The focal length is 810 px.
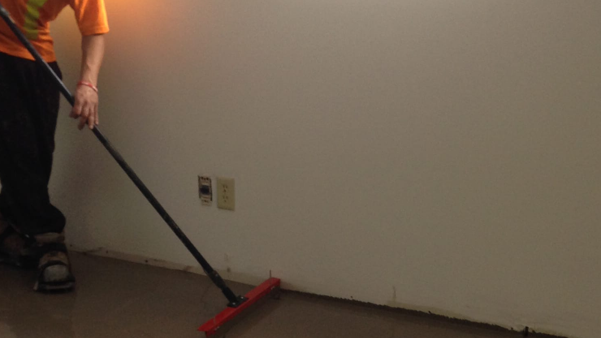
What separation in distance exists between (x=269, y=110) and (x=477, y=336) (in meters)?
0.86

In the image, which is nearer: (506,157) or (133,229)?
(506,157)

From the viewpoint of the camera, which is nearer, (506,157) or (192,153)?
(506,157)

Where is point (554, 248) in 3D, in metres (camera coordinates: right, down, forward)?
(0.66, 0.21, 2.15)

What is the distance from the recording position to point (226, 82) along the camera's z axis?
7.95 feet

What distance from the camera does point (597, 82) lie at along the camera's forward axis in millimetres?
1997

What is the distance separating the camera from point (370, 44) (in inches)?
86.6

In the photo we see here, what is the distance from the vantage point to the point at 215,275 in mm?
2370

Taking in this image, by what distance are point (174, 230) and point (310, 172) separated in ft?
1.42

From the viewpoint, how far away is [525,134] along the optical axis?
210 centimetres

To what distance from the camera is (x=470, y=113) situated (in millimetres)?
2142

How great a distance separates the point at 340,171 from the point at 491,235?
0.45 meters

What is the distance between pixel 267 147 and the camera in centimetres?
243

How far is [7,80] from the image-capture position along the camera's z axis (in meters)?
2.42

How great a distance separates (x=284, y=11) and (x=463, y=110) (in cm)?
57

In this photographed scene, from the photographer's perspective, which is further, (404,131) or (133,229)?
(133,229)

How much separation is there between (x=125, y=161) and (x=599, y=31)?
1.36 m

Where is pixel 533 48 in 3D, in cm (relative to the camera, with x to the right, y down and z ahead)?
(58, -30, 203)

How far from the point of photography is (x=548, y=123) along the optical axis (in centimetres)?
207

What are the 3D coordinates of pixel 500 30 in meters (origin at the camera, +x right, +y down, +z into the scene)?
(0.50, -0.35, 2.05)

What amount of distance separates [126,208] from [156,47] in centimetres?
56
